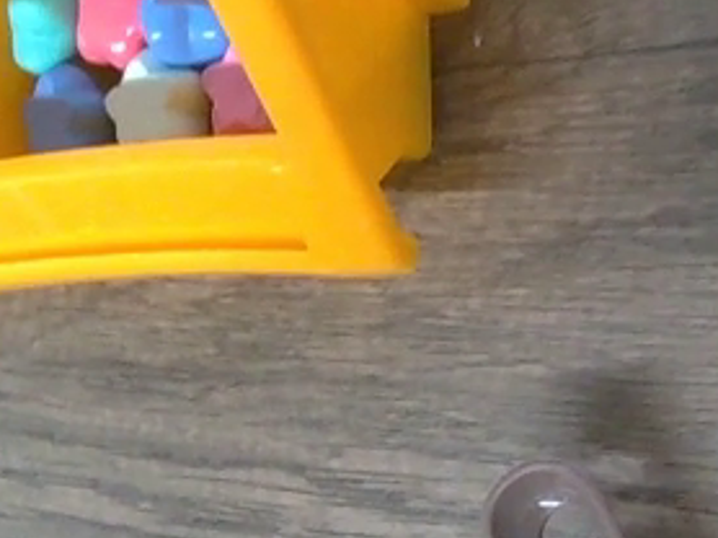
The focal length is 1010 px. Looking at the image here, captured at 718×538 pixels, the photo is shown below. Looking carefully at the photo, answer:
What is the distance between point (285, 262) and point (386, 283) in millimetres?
32

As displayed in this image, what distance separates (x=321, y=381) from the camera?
0.687 feet

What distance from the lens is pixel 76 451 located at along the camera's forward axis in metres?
0.243

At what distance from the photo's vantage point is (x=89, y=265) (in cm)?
19.9

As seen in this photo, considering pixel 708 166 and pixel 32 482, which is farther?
pixel 32 482

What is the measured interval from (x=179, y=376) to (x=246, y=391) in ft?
0.061

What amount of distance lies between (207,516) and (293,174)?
0.095 meters

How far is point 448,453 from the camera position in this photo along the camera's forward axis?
19.3cm

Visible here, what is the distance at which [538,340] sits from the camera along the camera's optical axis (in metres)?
0.185

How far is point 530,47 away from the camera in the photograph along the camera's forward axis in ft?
0.627

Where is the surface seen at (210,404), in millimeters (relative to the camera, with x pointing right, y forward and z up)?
(-32, 224, -30)

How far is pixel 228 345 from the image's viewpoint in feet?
0.730

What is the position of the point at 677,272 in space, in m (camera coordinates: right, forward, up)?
(0.056, 0.172, -0.001)

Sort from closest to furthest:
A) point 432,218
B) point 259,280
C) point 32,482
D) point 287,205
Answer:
point 287,205 → point 432,218 → point 259,280 → point 32,482

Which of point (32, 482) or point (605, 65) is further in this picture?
point (32, 482)

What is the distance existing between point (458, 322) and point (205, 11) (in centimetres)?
7.9

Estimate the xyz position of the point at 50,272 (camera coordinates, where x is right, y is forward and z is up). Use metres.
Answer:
(-0.059, 0.205, -0.001)

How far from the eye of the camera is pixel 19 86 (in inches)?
9.51

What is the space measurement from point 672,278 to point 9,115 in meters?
0.152

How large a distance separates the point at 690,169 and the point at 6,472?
0.586 ft

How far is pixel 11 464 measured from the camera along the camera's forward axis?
25.4 centimetres

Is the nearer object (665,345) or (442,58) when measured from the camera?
(665,345)

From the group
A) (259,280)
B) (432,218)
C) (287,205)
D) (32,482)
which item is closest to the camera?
(287,205)
